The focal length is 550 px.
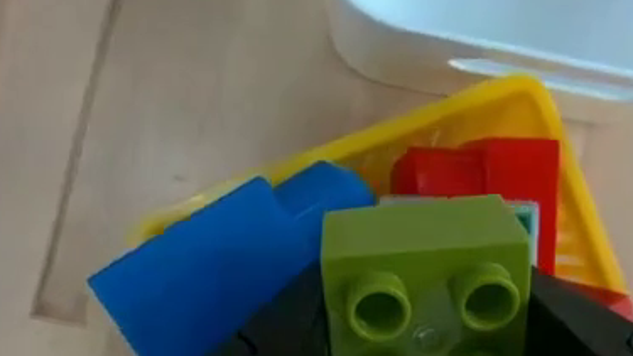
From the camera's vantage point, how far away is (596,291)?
0.425ft

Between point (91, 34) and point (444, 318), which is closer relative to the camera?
point (444, 318)

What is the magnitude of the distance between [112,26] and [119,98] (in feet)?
0.081

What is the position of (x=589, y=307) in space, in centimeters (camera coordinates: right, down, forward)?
(4.1, 1.9, 7.7)

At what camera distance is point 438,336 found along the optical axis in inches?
3.31

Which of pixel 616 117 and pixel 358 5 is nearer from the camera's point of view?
pixel 358 5

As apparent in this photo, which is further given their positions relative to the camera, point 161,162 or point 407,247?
point 161,162

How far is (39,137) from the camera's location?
0.193 meters

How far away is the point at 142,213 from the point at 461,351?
13.6cm

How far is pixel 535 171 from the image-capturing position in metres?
0.124

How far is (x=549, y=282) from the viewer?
0.088 meters

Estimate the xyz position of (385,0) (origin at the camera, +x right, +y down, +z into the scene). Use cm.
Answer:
(2.5, -6.2, 19.3)

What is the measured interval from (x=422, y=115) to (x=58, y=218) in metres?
0.127

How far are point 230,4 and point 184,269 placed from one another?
0.398 feet

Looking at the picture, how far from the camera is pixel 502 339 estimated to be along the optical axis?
0.084 metres

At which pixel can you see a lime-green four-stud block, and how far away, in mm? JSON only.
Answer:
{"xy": [427, 311], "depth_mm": 83}

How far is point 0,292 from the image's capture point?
0.190 meters

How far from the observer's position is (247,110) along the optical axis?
7.69 inches
